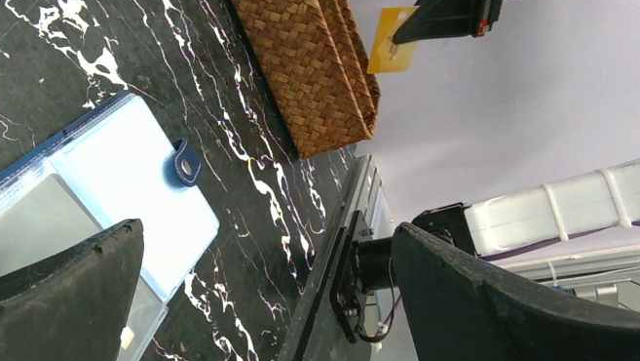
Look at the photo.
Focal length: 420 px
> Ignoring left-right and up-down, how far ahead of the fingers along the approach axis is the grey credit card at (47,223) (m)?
about 0.013 m
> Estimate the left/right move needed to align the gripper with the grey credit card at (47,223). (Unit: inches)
3.5 in to the left
